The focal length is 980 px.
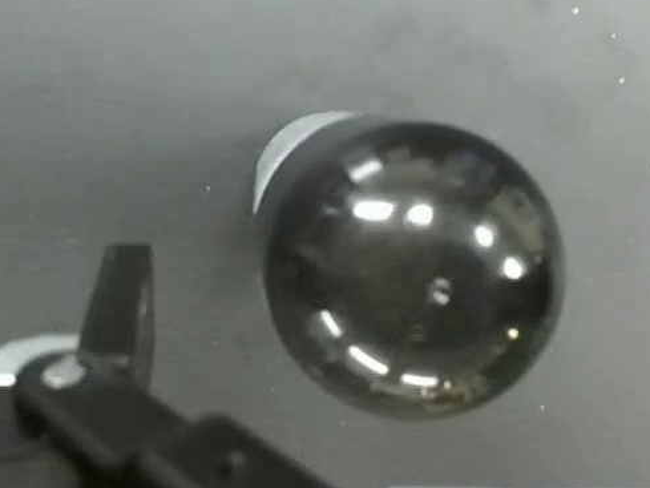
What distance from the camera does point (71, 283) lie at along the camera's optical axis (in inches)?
13.74

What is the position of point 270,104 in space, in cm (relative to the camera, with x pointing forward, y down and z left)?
(34.3, -5.0, 2.0)

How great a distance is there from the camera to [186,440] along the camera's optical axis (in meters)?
0.096

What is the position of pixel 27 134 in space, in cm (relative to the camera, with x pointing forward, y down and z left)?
(34.0, -3.9, 10.7)

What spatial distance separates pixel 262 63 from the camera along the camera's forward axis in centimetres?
34.0

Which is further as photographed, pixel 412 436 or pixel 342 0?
pixel 412 436

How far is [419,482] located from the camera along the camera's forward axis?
369 millimetres

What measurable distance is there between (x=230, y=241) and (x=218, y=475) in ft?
0.856

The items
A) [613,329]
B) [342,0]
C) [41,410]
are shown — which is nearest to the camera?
[41,410]

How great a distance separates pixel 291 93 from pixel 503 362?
0.190 metres

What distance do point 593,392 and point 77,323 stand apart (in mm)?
188

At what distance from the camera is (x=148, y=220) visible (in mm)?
347

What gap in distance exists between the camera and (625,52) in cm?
34.8

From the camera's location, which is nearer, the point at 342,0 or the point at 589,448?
the point at 342,0

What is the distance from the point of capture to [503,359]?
17.2 centimetres

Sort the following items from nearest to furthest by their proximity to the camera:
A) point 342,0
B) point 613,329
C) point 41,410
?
point 41,410, point 342,0, point 613,329

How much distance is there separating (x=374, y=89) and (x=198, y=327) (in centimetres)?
10.6

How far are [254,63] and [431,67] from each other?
6.2 centimetres

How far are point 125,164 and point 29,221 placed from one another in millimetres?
41

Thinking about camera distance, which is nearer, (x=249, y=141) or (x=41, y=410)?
(x=41, y=410)

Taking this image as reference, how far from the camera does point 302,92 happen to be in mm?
343

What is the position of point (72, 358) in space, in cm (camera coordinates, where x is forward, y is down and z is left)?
(11.6, 1.4, 3.0)

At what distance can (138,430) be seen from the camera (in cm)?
10.2
